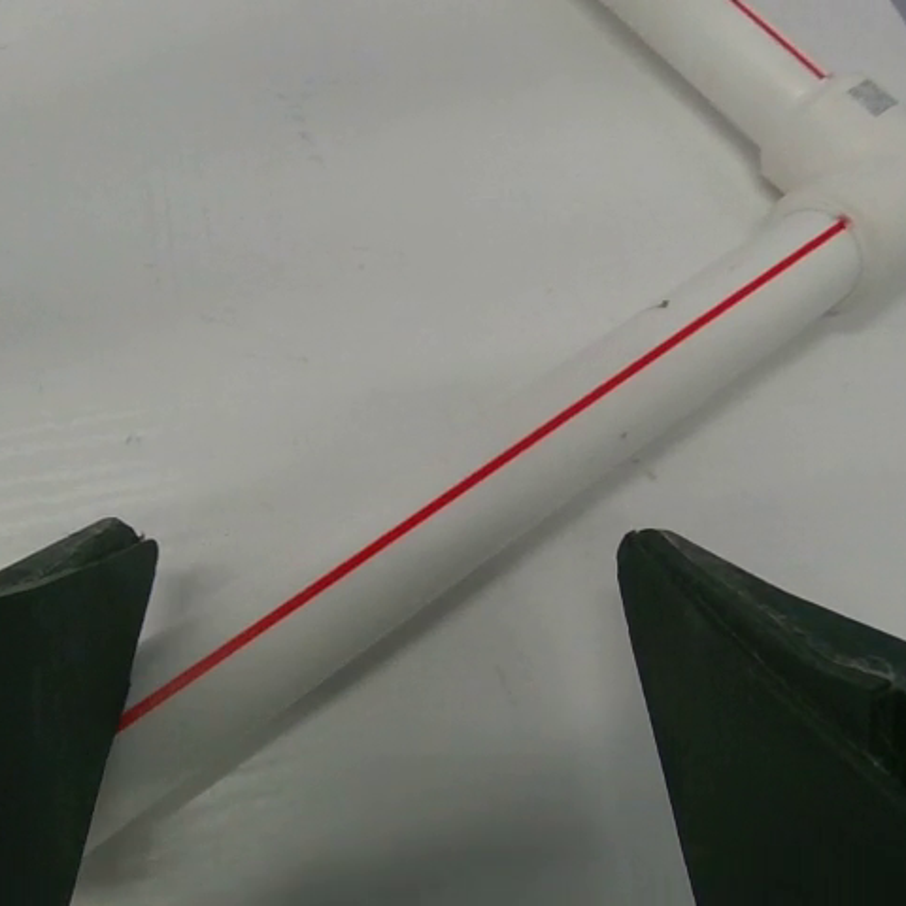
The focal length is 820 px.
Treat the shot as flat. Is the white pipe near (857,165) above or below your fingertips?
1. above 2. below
1
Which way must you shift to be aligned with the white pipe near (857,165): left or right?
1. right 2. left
1
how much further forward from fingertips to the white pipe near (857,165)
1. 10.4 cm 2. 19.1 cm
1
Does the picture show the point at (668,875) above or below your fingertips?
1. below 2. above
1
